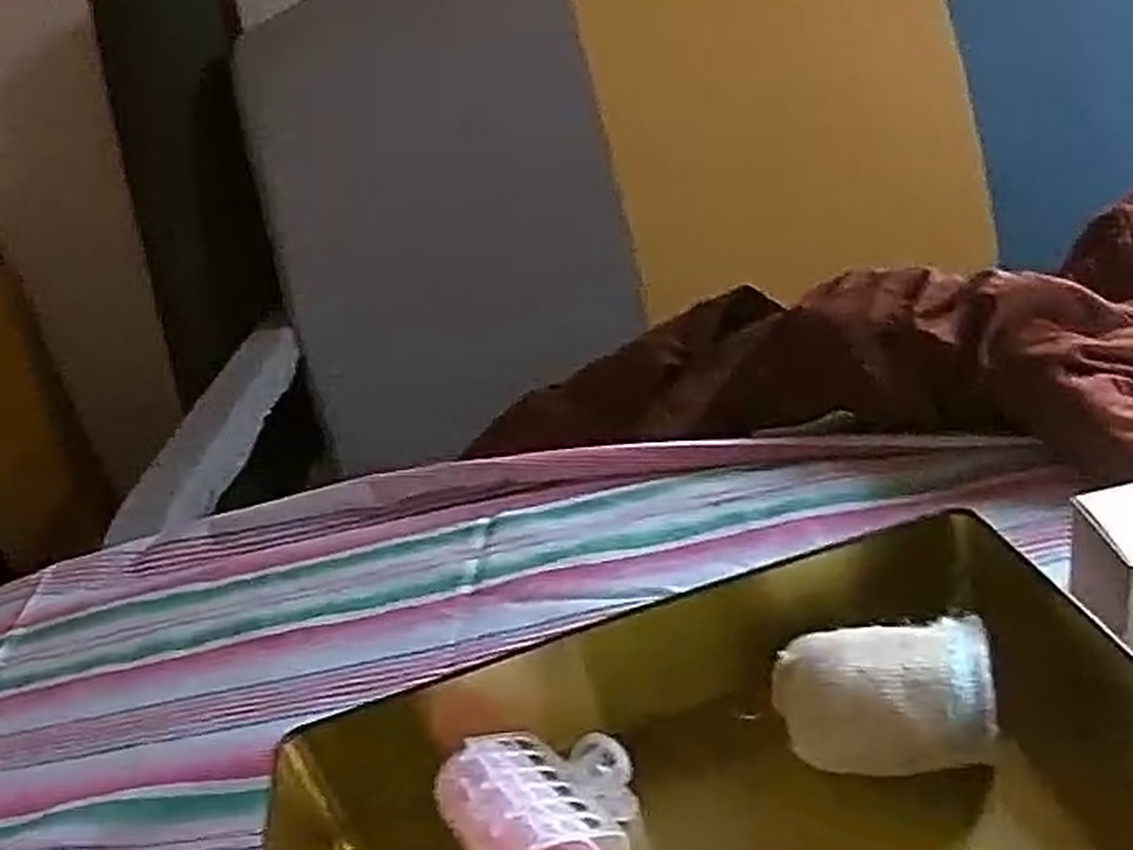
To bring the pink hair roller to the dark red cloth near column 1008, row 352, should the robot move it toward the left or the right side of the image? Return JSON.
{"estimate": "right"}
camera fixed. does the bandage roll move left or right to get centred horizontally? Return JSON.
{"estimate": "left"}
So the gripper opens to 10 cm. Is the bandage roll too wide for it? Return JSON.
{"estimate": false}
